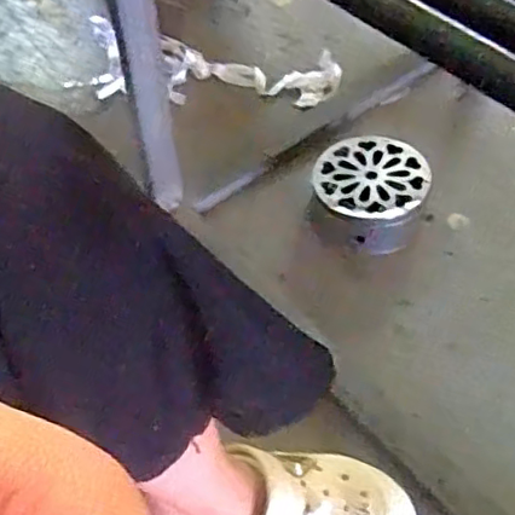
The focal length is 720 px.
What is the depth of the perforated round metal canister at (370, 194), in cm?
86.4
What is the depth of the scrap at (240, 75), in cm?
104.0
